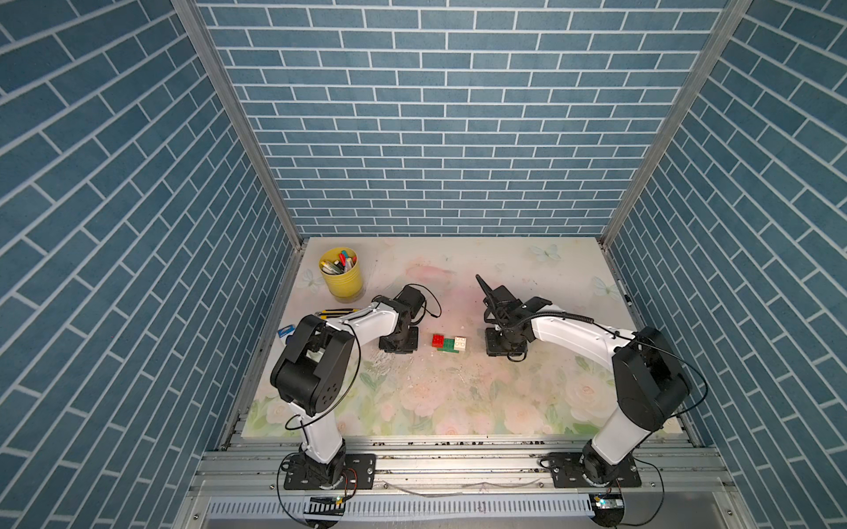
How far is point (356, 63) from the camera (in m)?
0.804
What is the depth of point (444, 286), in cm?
110.1
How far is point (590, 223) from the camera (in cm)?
122.3
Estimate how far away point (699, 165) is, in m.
0.841
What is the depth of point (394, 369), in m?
0.915
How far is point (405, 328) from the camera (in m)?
0.747
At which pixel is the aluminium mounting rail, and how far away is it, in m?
(421, 481), 0.745 m
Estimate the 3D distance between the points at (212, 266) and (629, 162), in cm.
122.5
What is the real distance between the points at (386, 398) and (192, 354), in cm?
46.2
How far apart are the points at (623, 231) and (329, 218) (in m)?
1.076
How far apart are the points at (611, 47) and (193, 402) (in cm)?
128.3
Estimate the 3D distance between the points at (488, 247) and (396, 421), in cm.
68.1
